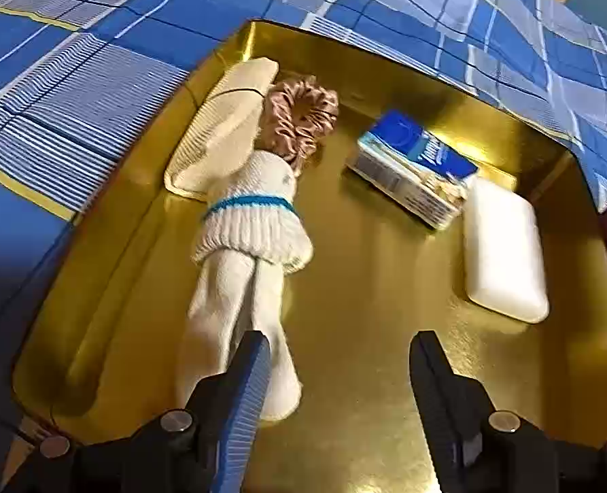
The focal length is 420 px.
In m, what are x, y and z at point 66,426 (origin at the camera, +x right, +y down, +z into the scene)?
(-0.103, 0.077, 0.147)

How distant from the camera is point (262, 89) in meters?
0.24

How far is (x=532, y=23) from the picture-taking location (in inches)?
24.42

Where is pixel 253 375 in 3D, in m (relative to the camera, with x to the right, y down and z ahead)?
(-0.013, 0.032, 0.101)

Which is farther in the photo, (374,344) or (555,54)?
(555,54)

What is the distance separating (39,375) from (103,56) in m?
0.26

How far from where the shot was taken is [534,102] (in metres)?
0.41

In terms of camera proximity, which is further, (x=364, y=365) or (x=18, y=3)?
(x=18, y=3)

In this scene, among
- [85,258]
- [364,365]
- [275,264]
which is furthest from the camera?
[364,365]

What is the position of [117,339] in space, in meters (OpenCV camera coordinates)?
(-0.085, 0.043, 0.175)

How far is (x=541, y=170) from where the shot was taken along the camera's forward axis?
0.30 m

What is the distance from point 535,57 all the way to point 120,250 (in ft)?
2.19

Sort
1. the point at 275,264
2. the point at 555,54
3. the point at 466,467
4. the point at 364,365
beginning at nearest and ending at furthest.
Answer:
the point at 466,467, the point at 275,264, the point at 364,365, the point at 555,54

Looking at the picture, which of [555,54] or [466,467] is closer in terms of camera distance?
[466,467]

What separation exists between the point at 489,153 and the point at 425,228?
107 mm

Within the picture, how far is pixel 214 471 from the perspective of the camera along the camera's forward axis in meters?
0.07

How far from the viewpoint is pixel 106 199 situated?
16.1 cm

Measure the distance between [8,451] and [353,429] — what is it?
16.1 centimetres

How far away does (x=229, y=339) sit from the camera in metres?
0.16

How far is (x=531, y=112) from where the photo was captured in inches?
15.65

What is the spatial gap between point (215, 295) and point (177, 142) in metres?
0.10

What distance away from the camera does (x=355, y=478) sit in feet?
0.55

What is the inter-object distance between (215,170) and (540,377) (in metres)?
0.23
